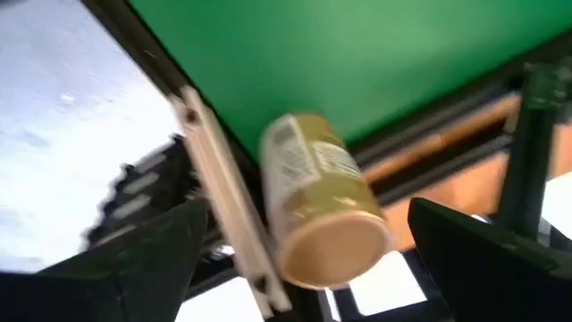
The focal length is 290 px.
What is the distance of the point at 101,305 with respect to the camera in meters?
0.053

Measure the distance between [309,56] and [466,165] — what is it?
0.584ft

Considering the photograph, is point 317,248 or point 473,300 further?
point 317,248

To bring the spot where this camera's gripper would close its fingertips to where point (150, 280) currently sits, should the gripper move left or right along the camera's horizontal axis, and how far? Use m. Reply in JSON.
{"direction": "left", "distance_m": 0.043}

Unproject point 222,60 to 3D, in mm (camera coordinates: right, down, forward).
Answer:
(-42, -68, 193)

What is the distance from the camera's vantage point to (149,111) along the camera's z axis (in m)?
0.623

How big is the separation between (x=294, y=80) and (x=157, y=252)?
0.165 m

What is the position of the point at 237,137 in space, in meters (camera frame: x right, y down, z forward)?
(-0.039, -0.019, 0.230)

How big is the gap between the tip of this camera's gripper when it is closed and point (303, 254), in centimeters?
5.2

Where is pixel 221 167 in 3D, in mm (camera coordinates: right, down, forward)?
(-42, 4, 187)

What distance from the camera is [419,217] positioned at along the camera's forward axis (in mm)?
101

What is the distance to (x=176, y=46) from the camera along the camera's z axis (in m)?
0.184

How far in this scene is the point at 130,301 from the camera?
0.061 m

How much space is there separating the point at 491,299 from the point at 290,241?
8.9 centimetres

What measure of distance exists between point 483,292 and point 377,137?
0.590ft

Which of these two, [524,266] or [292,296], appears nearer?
[524,266]

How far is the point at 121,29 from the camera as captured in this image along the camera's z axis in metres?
0.175

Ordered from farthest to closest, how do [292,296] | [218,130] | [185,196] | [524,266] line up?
[185,196]
[218,130]
[292,296]
[524,266]

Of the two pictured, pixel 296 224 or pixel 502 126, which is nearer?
pixel 296 224

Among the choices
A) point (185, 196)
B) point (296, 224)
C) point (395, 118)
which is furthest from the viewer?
point (185, 196)

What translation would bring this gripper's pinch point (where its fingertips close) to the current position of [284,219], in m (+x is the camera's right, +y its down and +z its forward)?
(-0.011, 0.012, 0.044)

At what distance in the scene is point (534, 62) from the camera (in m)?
0.217

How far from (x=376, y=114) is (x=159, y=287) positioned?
0.207 meters

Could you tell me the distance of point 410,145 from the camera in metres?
0.243

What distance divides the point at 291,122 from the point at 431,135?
12.0 centimetres

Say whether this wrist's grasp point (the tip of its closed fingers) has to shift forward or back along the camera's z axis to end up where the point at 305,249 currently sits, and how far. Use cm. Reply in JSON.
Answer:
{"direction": "forward", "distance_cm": 4.1}

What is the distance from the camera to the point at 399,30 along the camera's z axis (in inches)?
7.83
